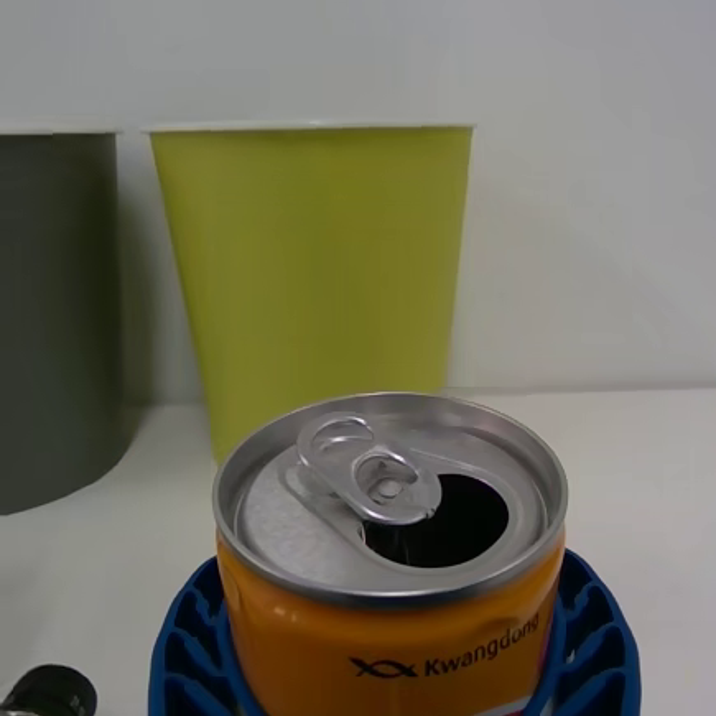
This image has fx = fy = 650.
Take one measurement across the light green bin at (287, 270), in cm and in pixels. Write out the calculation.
True span: about 16.9 cm
Edge pixels: (184, 295), (460, 239)
Span in pixels = sqrt((460 - 184)^2 + (295 - 239)^2) = 282 px
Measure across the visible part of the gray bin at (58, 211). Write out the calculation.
True span: about 22.5 cm
Edge pixels: (62, 134), (62, 494)
Span in pixels = 494 - 134 = 360 px
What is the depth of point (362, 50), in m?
0.472
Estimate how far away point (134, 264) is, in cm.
51.2
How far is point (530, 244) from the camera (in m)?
0.531
